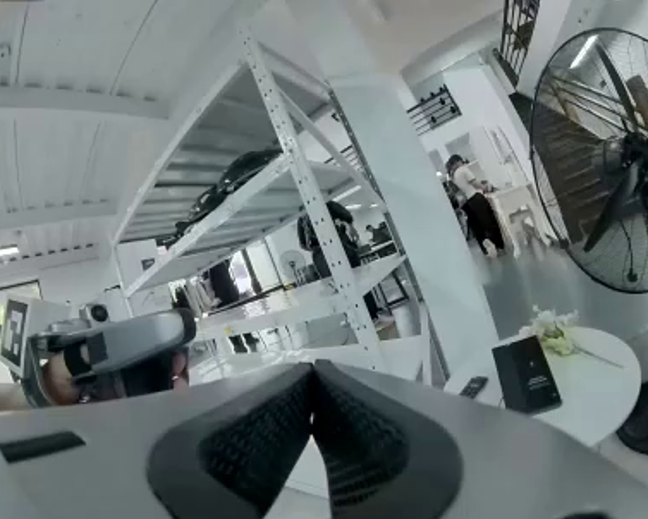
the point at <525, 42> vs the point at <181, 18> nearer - the point at <181, 18>
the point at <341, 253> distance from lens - 67.2 cm
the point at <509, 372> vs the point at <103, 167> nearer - the point at <509, 372>
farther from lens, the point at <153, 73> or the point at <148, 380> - the point at <153, 73>
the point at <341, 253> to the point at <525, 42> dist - 533.9 cm
